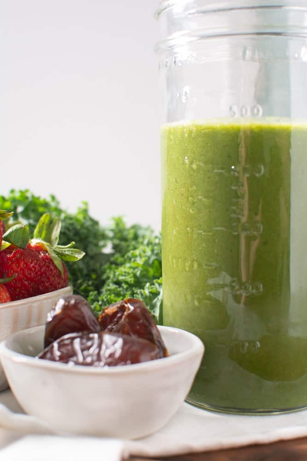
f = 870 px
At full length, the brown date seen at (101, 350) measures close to 0.043 m.
